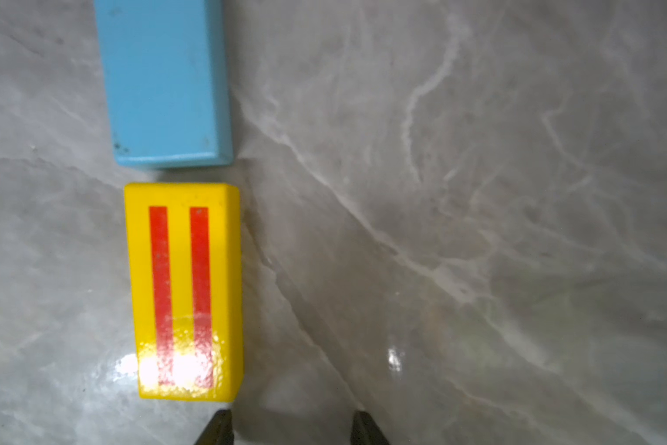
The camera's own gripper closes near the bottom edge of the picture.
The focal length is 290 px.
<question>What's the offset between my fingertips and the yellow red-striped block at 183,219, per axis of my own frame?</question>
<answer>0.030 meters left; 0.062 meters up; 0.012 meters forward</answer>
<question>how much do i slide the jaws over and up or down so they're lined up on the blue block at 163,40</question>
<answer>0.033 meters left; 0.101 meters up</answer>
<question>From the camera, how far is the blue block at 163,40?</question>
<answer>~0.073 meters</answer>
